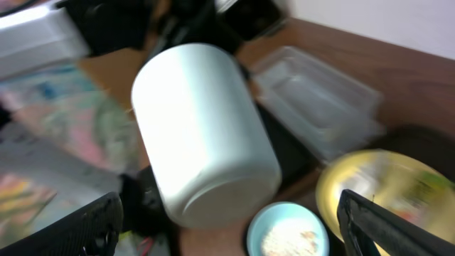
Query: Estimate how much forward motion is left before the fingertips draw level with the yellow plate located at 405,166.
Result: 251 millimetres
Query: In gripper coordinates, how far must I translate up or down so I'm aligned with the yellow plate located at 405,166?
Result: Down: 147 millimetres
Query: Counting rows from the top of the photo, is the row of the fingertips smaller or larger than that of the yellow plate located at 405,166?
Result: Larger
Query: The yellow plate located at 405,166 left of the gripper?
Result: No
